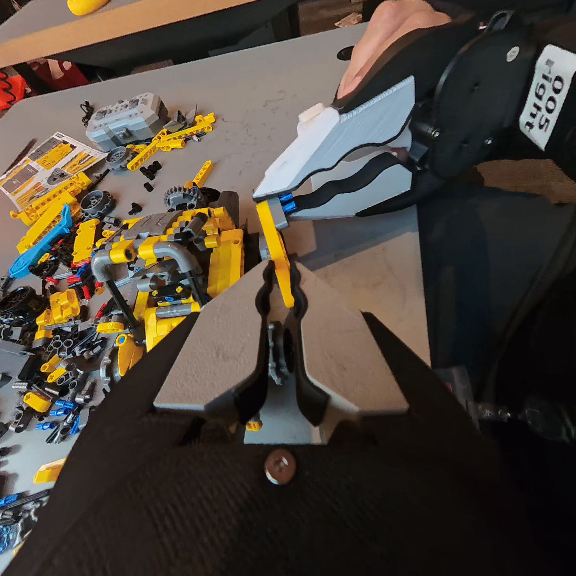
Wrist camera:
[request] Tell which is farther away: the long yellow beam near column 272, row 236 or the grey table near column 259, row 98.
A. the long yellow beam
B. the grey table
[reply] B. the grey table
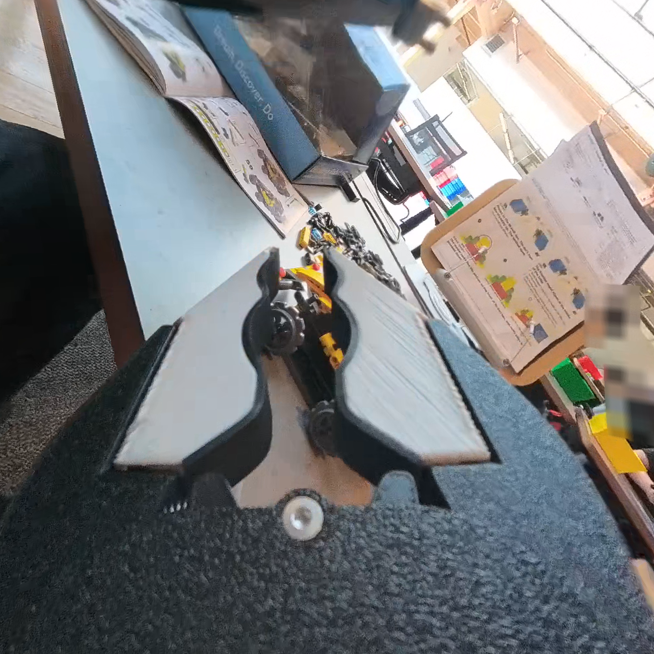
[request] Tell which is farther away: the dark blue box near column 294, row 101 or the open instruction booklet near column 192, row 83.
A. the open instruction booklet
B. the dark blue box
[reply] B. the dark blue box
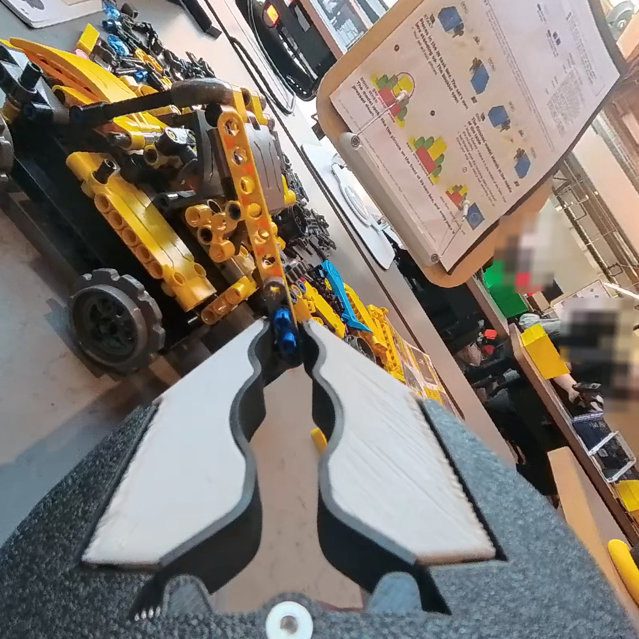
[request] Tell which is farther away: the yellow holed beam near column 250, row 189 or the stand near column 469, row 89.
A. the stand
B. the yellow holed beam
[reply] A. the stand
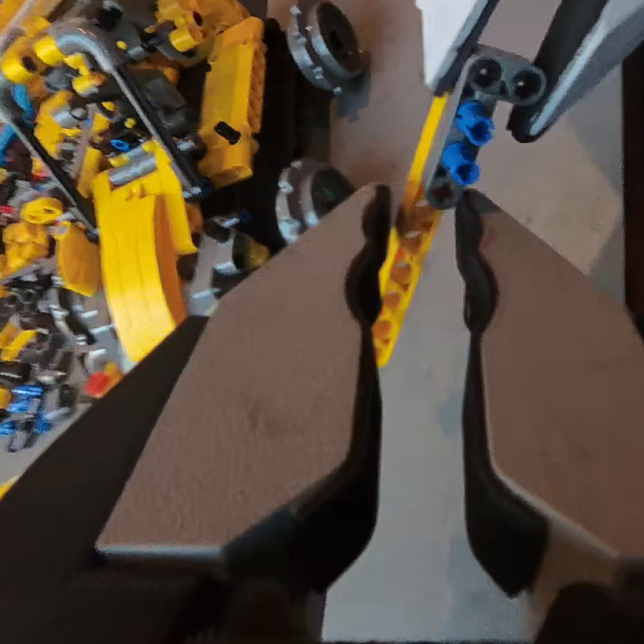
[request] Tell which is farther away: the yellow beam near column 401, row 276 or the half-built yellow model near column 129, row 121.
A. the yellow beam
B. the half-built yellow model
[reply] B. the half-built yellow model
